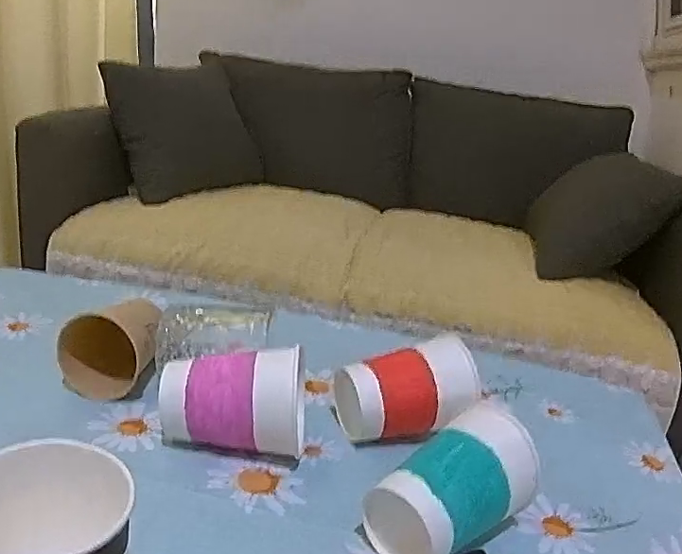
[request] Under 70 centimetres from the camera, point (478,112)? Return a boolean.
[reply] False
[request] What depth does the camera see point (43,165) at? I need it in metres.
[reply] 0.989 metres.
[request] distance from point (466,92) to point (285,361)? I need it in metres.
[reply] 1.164 metres.
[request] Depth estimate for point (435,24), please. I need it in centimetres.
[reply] 144.3 centimetres.
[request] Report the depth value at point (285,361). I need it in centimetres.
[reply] 36.3 centimetres.
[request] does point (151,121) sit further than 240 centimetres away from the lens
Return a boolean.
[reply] False
